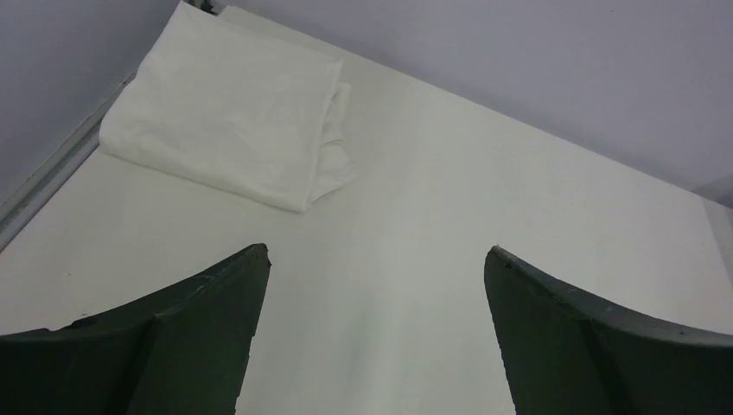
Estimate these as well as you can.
| distance from camera to the folded white t-shirt seen at column 229, row 121 | 41.4 centimetres |
| distance from camera to the spot at column 39, row 182 | 36.5 centimetres |
| range to the spot at column 105, row 63 | 43.5 centimetres |
| the spot at column 349, row 268 compared to the spot at column 148, row 303, nearer | the spot at column 148, row 303 |
| range to the spot at column 587, row 102 | 56.6 centimetres |
| the spot at column 344, row 134 camera distance | 48.2 centimetres |
| camera-to-spot at column 487, row 373 distance | 37.1 centimetres |
| distance the spot at column 105, row 63 to the spot at column 487, row 373 | 54.9 centimetres |
